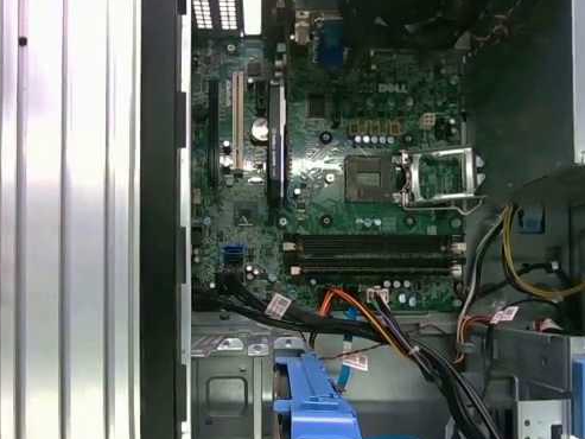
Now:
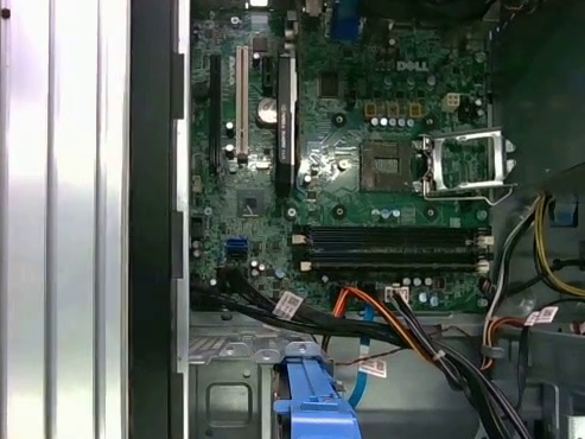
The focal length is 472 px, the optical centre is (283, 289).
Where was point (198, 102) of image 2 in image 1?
[198, 122]
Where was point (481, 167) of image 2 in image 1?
[455, 180]
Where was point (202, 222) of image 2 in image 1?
[202, 231]
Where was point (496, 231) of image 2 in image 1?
[469, 238]
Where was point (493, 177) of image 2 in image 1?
[465, 189]
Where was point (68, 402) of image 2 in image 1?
[81, 400]
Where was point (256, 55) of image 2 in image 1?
[250, 79]
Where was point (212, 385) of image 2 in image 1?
[212, 378]
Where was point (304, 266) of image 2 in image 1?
[294, 270]
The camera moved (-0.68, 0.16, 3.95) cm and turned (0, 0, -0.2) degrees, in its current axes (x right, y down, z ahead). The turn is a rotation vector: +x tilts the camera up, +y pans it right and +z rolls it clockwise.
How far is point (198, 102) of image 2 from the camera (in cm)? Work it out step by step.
Same point in image 1: (198, 122)
Lens distortion: small
Without the rotation = (198, 122) rotated by (0, 0, 0.2) degrees = (199, 122)
Disparity in y = 122 − 102 = 20 px
Pixels from centre = 122 − 289 = -167 px
Depth = (focal length × move down − pixels from centre × move ahead) / disparity = (472 × 0.16 − (-167) × 3.95) / 20 = (75.52 − (-659.65)) / 20 = 735.17 / 20 = 36.8 cm
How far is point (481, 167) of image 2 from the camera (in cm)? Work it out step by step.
Same point in image 1: (455, 180)
Lens distortion: small
Without the rotation = (455, 180) rotated by (0, 0, 0.2) degrees = (455, 181)
Disparity in x = 455 − 481 = -26 px
Pixels from centre = 455 − 283 = 172 px
Depth = (focal length × move right − pixels from centre × move ahead) / disparity = (472 × (-0.68) − 172 × 3.95) / (-26) = (-320.96 − 679.4) / (-26) = -1000.36 / (-26) = 38.5 cm
